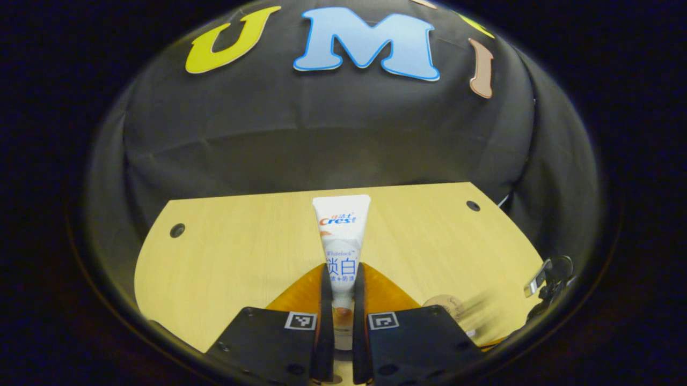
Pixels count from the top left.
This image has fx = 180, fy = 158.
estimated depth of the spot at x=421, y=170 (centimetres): 56
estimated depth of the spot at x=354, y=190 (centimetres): 54
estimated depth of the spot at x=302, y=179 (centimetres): 52
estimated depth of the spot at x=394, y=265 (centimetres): 31
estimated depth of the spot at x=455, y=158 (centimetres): 54
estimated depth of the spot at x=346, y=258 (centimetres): 11
